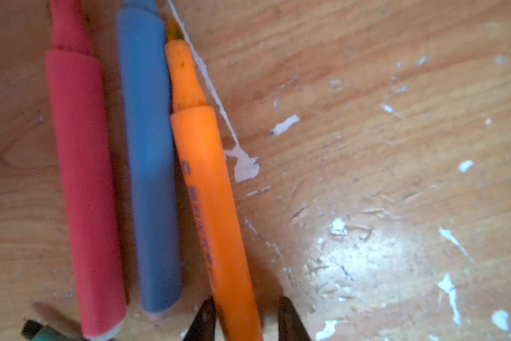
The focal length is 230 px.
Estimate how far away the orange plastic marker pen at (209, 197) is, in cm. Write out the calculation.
Physical size ≈ 1.4 cm
Edge pixels: (191, 202), (232, 193)
Size in the image = √((232 - 191)² + (202 - 193)²) = 42 px
Distance = focal length × physical size / size in the image = 230 × 1.4 / 42 = 7.7 cm
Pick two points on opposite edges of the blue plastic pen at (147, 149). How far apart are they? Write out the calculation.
Physical size ≈ 1.5 cm
Edge pixels: (128, 151), (173, 147)
Size in the image = √((173 - 128)² + (151 - 147)²) = 45 px
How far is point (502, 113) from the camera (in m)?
0.080
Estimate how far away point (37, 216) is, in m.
0.093
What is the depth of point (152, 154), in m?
0.076
